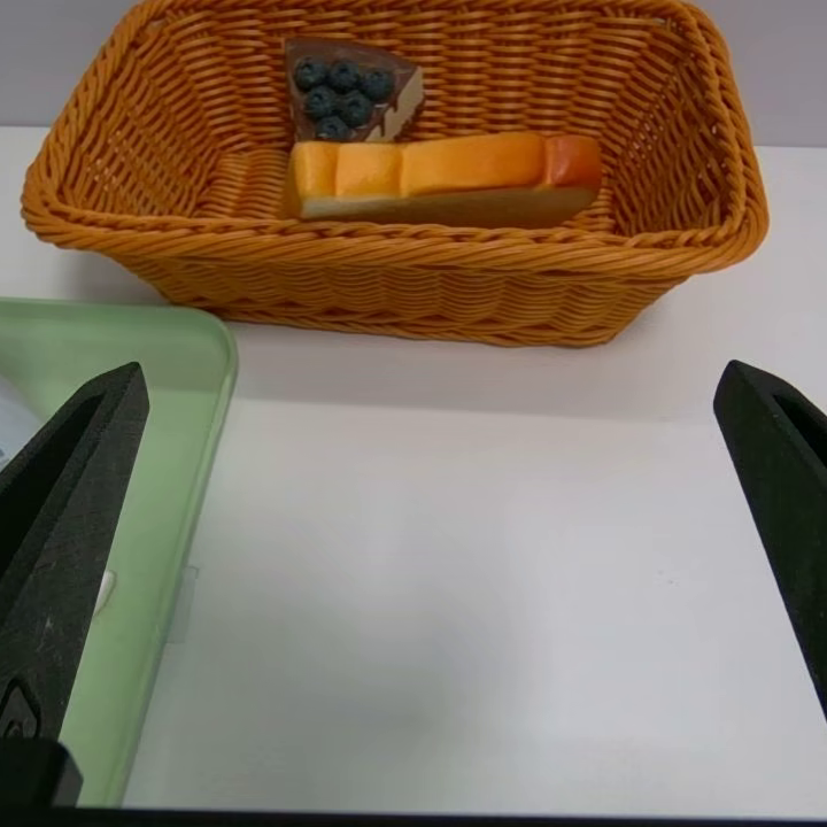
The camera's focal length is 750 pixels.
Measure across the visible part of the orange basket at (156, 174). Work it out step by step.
True size ≈ 29.5 cm
Edge pixels: (28, 172), (758, 172)
Apparent size = 758 - 28 = 730 px
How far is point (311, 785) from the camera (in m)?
0.25
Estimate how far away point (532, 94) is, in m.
0.41
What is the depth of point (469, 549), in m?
0.30
